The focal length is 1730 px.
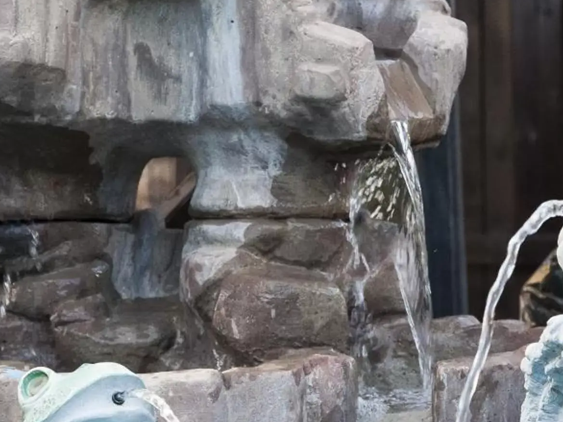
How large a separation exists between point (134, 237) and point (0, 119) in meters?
0.75

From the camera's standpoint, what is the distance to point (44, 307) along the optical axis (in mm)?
4961

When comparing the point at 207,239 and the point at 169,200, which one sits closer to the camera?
the point at 207,239

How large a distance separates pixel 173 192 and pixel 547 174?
10.8 ft

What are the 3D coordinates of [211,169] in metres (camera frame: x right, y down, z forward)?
(-0.19, -0.12, 4.82)

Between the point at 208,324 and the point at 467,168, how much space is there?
12.3 feet

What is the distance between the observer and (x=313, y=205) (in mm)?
4798

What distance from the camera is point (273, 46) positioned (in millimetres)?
4488

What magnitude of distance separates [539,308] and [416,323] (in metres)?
0.73

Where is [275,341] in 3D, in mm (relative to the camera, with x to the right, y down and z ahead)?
(-15, 338, 4490)

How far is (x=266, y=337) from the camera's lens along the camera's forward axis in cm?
448

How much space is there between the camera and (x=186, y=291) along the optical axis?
4730 mm

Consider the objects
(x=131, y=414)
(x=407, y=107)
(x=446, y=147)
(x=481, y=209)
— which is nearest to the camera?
(x=131, y=414)

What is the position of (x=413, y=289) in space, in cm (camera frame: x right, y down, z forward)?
(37, 22, 489)

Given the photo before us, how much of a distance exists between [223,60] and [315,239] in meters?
0.57

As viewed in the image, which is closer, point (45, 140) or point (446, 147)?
point (45, 140)

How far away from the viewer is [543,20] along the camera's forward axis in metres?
8.79

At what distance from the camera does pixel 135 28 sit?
466 centimetres

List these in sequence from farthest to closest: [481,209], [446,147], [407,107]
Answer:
1. [481,209]
2. [446,147]
3. [407,107]

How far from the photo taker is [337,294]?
4574 mm

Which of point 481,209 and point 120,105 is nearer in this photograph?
point 120,105

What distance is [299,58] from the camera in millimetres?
4440

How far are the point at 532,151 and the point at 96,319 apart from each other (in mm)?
4415
